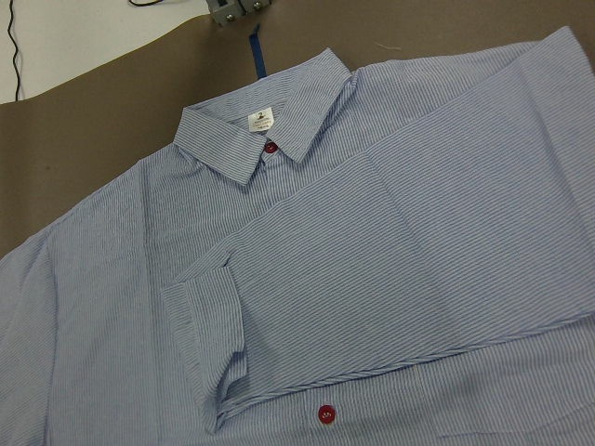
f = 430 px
What's the range from the camera to pixel (223,349)? The camera is 34.6cm from pixel (223,349).
In three-dimensional space, how far apart are pixel (431,135) and pixel (233,123)? Best guess: 19.6cm.
Can you tell how far pixel (563,98) is from the camera? The depth is 33.6cm.
Could you estimate how far pixel (233,123) is from the camera? Approximately 44.0cm.
From the camera, how far is pixel (479,321)? Estimated at 30.9cm.
Which of pixel (92,339) and pixel (316,314) is at the greater distance from the camera? Pixel (92,339), I'd say.
